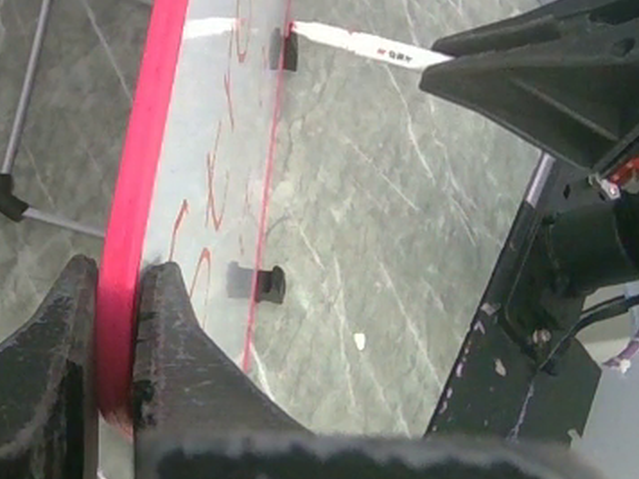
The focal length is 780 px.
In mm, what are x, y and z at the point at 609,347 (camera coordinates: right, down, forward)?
(221, 83, 673)

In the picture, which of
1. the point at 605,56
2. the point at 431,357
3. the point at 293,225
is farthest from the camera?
the point at 431,357

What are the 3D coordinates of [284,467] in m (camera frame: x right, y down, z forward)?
(-0.002, 0.010, 0.034)

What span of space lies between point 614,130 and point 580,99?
19 millimetres

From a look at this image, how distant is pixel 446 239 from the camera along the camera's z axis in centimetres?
58.6

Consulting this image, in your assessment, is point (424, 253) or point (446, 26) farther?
point (446, 26)

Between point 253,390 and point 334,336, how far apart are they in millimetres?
405

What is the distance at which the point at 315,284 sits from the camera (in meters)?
0.491

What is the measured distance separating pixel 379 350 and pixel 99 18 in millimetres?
269

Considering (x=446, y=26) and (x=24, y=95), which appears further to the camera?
(x=446, y=26)

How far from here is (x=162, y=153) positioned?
4.99 inches

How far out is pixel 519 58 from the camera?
323 millimetres

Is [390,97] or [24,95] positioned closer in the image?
[24,95]

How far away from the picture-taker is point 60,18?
0.413 m

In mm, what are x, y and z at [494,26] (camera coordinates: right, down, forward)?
(71, -90, 339)

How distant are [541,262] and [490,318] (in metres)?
0.075

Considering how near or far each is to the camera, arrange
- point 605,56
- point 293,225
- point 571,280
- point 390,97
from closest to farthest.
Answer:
point 605,56 → point 293,225 → point 390,97 → point 571,280

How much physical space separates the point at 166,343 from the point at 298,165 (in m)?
0.412

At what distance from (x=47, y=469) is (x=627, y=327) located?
690 mm

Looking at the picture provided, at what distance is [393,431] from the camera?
0.504m

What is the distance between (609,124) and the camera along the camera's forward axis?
13.10 inches

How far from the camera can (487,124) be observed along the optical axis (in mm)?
658

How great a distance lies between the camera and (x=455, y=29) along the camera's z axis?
66.6 centimetres
